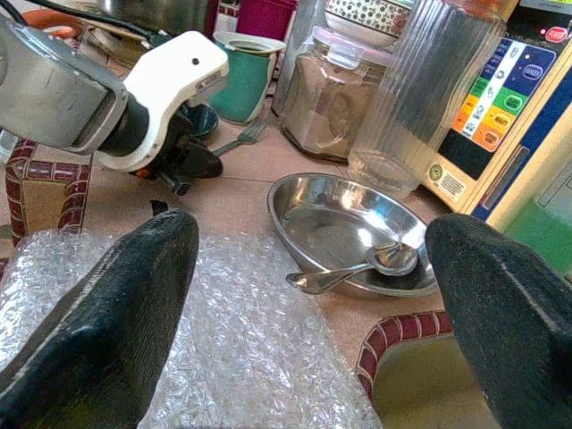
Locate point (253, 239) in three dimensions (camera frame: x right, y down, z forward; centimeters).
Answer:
(-2.3, 2.2, 26.2)

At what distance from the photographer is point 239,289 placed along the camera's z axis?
0.715 feet

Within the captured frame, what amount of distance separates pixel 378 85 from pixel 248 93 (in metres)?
0.159

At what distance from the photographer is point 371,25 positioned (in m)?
0.390

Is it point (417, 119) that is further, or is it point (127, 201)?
point (417, 119)

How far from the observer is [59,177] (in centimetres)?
29.3

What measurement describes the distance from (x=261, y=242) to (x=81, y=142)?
132mm

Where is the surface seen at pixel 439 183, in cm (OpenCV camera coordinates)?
(18.1, -3.0, 41.8)

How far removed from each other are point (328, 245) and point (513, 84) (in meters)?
0.241

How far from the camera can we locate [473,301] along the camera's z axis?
0.253ft

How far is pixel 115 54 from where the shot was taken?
54.6 centimetres

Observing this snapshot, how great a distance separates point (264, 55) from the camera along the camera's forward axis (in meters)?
0.438

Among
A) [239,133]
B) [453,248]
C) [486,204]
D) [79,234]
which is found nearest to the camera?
[453,248]

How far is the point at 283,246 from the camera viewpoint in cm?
26.7

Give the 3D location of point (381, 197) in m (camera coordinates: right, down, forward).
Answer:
(0.096, -0.012, 0.356)

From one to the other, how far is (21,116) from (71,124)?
23mm

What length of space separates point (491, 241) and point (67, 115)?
0.214m

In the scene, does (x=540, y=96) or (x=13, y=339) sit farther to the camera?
(x=540, y=96)

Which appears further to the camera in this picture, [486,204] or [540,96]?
[486,204]

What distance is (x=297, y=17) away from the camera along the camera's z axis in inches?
20.30

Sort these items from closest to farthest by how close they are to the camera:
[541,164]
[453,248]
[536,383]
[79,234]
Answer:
[536,383] < [453,248] < [79,234] < [541,164]

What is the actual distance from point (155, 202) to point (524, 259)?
0.876 ft

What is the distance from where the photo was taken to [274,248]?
0.261 m
